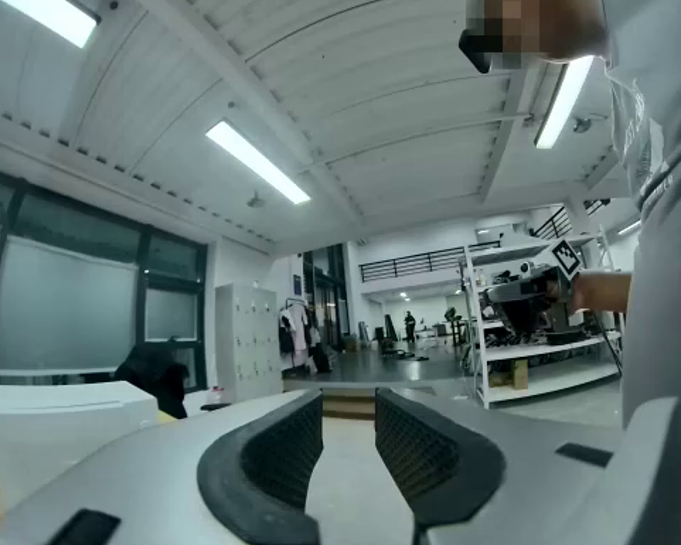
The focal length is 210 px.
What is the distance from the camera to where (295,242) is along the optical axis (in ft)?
12.829

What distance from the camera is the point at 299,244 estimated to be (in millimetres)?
3873

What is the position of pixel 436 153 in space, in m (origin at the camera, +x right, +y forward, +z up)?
(1.062, 2.118, 1.348)

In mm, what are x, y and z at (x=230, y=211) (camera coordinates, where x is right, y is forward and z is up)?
(-1689, 3054, 943)

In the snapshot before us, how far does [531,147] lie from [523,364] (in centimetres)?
245.7

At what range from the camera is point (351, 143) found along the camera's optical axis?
199.3 centimetres

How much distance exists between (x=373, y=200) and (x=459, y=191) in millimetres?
1307

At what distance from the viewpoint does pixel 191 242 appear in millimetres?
2928

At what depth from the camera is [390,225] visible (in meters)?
3.335

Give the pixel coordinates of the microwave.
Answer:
(57, 425)

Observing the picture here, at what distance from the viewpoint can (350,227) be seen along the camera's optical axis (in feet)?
11.743

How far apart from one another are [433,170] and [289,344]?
10.437 ft

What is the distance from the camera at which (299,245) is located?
3866mm

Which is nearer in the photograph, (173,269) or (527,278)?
(527,278)

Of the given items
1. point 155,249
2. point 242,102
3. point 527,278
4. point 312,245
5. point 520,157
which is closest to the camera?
point 527,278

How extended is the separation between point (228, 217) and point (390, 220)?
8.447ft

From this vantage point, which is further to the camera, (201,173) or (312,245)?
(312,245)

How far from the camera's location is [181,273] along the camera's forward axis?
2720mm
